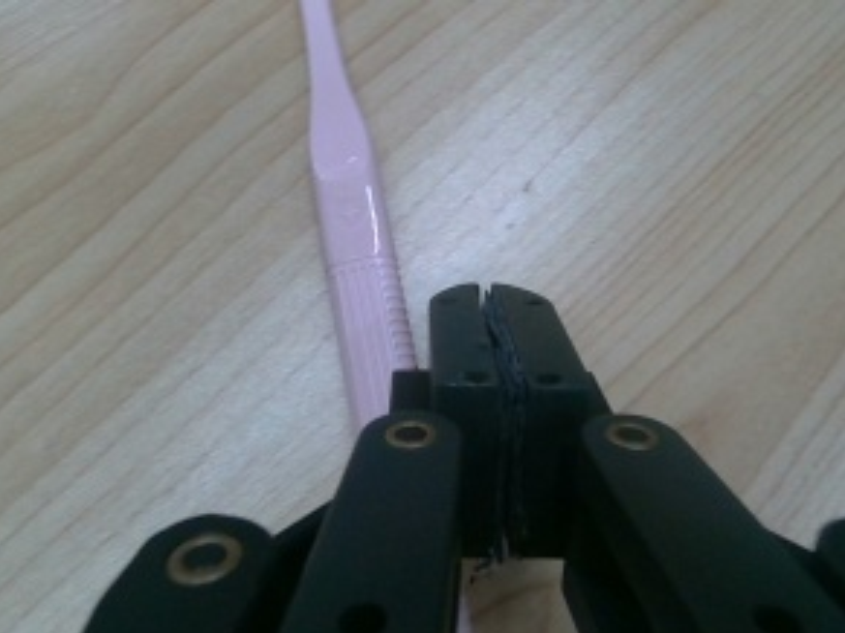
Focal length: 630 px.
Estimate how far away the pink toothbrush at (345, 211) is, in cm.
12.0
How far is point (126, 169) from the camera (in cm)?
12.2
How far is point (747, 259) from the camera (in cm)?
12.7
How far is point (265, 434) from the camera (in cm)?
11.1
